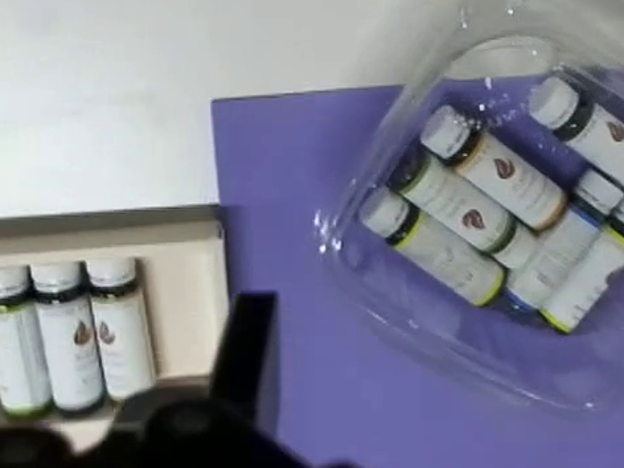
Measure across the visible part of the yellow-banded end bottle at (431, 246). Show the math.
Real size ≈ 8.4 cm
Edges: (365, 200), (498, 293)
Apparent size = √((498 − 365)² + (293 − 200)²) = 162 px
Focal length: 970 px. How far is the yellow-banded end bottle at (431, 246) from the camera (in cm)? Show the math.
Depth = focal length × real size / apparent size = 970 × 8.4 / 162 = 50.3 cm
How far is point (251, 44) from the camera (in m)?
0.45
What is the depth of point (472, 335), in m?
0.52
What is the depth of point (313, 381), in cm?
51.8
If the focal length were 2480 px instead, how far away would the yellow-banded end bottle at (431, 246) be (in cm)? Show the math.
Depth = focal length × real size / apparent size = 2480 × 8.4 / 162 = 128.6 cm
